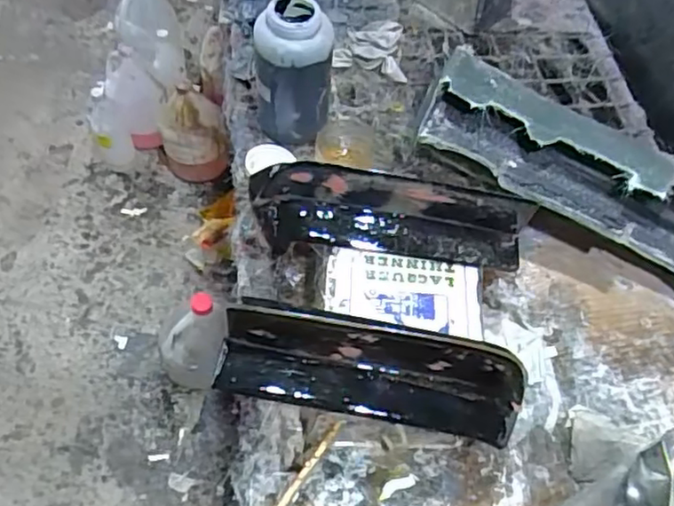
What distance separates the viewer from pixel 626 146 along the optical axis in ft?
2.33

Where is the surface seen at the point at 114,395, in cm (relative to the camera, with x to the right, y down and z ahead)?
(-45.4, 29.1, 137.3)

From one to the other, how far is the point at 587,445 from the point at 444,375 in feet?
0.72

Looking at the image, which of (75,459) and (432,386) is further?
(75,459)

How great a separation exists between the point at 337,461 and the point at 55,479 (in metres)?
0.87

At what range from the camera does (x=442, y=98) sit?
2.514ft

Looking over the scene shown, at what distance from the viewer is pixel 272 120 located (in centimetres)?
81.0

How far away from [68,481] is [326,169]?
3.252 feet

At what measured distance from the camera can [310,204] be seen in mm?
627

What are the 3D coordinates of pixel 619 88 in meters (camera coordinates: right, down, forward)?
(0.449, -0.261, 0.967)

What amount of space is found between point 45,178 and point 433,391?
55.39 inches

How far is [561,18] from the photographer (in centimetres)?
103.8

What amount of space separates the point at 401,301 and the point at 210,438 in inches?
34.31

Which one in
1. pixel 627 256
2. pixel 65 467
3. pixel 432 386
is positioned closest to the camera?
pixel 432 386

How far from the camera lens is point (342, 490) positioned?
0.61 meters

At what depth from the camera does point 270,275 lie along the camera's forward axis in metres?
0.72

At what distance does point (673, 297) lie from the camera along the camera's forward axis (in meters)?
0.75

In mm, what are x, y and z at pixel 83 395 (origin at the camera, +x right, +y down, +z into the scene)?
(-516, 289, 1369)

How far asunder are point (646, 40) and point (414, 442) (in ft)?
4.58

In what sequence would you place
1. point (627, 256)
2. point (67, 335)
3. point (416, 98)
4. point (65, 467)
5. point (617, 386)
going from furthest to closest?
point (67, 335), point (65, 467), point (416, 98), point (627, 256), point (617, 386)

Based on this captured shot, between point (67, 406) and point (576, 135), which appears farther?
point (67, 406)

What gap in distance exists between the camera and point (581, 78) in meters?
0.97

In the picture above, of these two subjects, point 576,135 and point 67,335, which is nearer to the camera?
point 576,135
